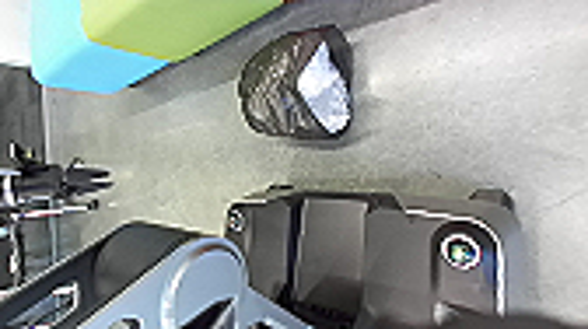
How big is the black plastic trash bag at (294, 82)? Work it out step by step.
Physical size ≈ 32.5 cm
Opposite edges: (239, 82), (348, 82)
Apparent size = 348 - 239 = 109 px
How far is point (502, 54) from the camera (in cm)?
71.9
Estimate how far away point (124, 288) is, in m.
0.28
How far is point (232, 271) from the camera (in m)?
0.36
